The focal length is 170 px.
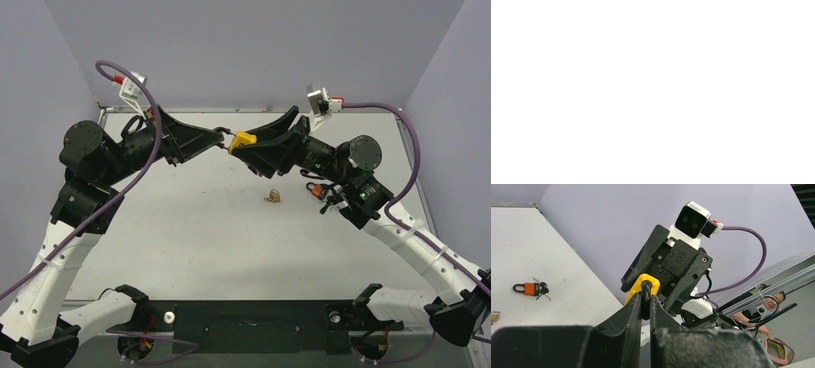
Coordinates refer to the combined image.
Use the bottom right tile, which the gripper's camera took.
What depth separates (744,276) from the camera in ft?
2.727

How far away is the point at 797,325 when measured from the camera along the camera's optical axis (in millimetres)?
2307

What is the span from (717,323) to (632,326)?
800mm

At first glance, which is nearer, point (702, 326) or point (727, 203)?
point (702, 326)

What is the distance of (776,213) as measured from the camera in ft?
2.261

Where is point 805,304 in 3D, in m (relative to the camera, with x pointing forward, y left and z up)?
(2.374, -2.236, -0.378)

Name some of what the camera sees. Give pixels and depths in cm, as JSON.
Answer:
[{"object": "person", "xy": [770, 300], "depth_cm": 72.5}]

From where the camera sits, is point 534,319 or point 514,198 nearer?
point 534,319

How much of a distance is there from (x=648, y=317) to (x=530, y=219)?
88.4cm

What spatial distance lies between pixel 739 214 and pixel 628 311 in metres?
0.792

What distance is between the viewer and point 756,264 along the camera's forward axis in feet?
2.613

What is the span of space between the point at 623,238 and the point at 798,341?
2738 mm

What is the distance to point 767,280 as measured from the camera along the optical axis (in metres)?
0.808

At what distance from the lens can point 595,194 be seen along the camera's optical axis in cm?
78.3

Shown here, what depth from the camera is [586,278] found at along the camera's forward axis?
82.0cm

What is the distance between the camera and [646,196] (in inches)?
29.18

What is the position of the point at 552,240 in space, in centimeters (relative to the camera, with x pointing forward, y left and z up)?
(78.7, 47.7, 18.1)

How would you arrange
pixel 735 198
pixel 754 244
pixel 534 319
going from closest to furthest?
pixel 534 319
pixel 735 198
pixel 754 244
